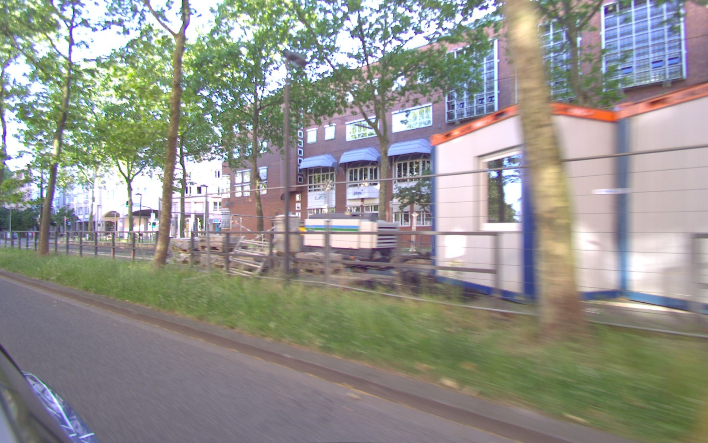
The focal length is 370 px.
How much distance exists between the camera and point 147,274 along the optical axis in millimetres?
8283

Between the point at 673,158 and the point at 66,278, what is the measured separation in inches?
479

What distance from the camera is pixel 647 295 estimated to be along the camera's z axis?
513 centimetres

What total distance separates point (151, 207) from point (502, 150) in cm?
7239

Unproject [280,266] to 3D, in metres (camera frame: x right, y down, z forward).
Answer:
(-1.52, 0.99, 8.14)

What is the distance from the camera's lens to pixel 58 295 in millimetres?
8215

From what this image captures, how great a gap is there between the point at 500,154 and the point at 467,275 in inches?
75.6

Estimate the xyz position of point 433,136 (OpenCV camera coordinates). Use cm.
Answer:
(167, -159, 721)

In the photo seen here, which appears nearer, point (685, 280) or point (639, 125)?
point (685, 280)

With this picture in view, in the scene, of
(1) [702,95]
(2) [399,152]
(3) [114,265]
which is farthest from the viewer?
(2) [399,152]

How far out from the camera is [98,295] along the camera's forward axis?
7.69 m

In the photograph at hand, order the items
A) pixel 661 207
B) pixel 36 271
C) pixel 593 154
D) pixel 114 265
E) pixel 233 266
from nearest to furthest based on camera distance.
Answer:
1. pixel 593 154
2. pixel 661 207
3. pixel 233 266
4. pixel 114 265
5. pixel 36 271

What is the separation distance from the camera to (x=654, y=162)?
16.5 feet

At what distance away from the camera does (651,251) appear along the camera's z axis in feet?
16.7

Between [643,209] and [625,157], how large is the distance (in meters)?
0.77

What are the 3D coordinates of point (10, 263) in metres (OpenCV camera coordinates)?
(-12.07, 1.50, 13.16)

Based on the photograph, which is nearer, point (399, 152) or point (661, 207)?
point (661, 207)

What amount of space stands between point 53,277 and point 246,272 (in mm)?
6039

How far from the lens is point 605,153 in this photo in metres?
3.88

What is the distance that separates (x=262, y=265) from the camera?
867cm

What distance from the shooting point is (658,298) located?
16.3 ft

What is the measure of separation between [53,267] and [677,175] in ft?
46.1

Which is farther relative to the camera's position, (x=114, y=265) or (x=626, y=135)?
(x=114, y=265)
